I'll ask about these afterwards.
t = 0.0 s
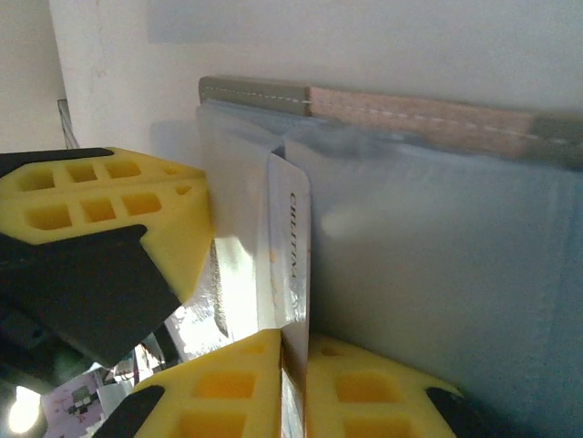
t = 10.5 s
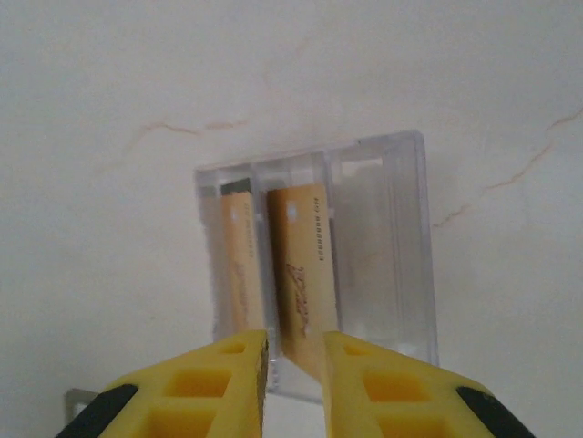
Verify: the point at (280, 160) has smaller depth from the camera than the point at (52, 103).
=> Yes
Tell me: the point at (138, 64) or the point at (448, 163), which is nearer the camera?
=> point at (448, 163)
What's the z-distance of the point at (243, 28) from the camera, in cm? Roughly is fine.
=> 20
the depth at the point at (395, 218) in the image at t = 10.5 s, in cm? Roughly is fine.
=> 18
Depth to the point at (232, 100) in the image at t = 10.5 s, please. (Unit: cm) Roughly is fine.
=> 21
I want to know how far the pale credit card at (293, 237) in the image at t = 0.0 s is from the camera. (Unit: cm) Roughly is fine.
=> 8
